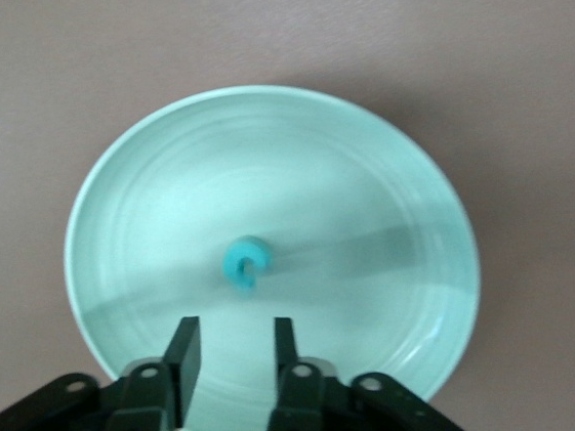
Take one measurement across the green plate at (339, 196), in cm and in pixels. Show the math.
Physical size ≈ 19.2 cm
Edge pixels: (68, 290), (468, 219)
Size in pixels = √((468 − 68)² + (290 − 219)²) = 406 px
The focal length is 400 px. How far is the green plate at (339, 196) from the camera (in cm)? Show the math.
Distance = focal length × physical size ÷ size in pixels = 400 × 19.2 ÷ 406 = 18.9 cm
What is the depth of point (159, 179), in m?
0.195
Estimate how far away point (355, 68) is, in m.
0.180
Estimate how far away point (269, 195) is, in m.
0.193
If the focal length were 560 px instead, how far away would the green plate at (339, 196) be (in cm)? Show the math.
Distance = focal length × physical size ÷ size in pixels = 560 × 19.2 ÷ 406 = 26.5 cm
